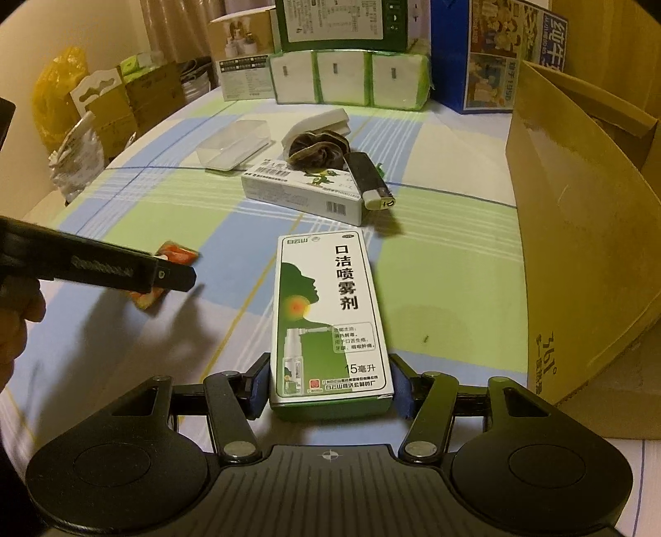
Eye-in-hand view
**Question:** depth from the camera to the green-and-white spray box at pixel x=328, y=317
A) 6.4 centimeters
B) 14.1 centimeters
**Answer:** B

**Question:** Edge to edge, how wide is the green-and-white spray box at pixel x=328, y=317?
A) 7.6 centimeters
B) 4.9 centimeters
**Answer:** B

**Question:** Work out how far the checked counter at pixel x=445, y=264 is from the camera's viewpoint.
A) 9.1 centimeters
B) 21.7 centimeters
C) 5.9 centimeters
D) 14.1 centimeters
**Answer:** B

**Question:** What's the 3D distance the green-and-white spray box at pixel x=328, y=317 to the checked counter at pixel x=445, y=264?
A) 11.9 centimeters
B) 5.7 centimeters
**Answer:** A

